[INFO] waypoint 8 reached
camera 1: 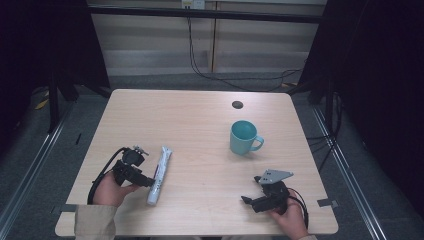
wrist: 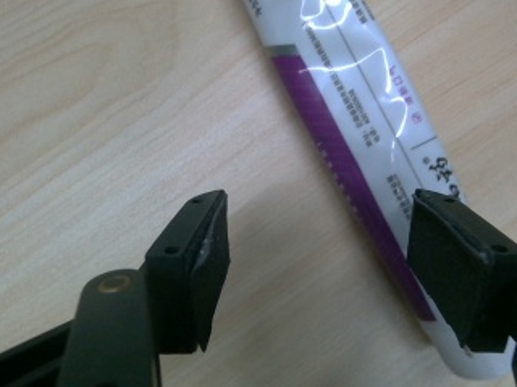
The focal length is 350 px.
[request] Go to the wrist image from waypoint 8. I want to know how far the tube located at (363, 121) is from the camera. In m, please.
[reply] About 0.114 m.
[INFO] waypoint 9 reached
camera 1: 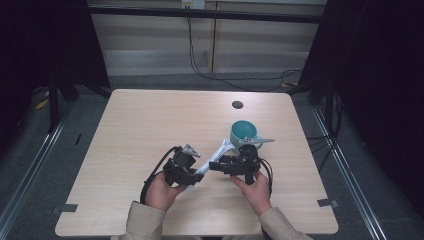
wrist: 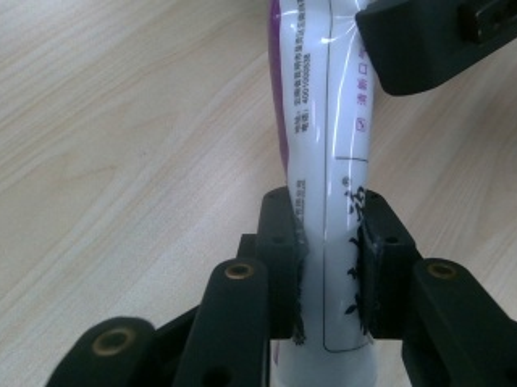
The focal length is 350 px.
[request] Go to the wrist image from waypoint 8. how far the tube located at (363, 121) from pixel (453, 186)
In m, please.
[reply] ~0.036 m
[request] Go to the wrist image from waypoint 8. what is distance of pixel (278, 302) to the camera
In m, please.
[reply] Its depth is about 0.132 m.
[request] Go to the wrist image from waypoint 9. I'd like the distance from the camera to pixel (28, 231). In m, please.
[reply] The depth is 0.165 m.
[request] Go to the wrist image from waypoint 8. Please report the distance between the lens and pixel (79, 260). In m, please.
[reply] That's 0.130 m.
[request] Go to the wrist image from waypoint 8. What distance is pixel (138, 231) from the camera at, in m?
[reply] About 0.132 m.
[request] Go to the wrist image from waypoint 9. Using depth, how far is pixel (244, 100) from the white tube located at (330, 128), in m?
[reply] The distance is about 0.128 m.
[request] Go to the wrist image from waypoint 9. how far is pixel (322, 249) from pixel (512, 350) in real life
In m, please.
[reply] Roughly 0.040 m in a straight line.
